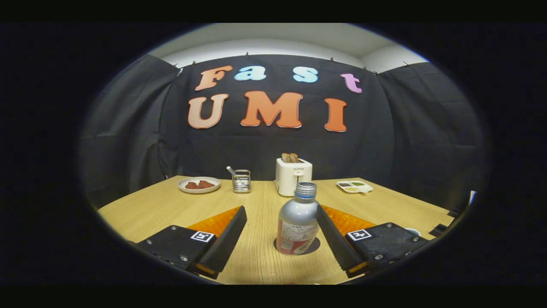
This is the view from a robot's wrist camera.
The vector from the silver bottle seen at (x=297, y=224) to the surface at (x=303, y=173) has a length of 0.309 m.
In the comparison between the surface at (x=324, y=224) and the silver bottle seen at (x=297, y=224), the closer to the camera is the surface at (x=324, y=224).
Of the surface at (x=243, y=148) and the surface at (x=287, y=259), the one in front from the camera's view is the surface at (x=287, y=259).
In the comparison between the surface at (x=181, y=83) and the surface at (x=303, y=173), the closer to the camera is the surface at (x=303, y=173).
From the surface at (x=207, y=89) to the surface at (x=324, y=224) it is 0.923 m.
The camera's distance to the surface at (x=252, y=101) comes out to 0.692 m.
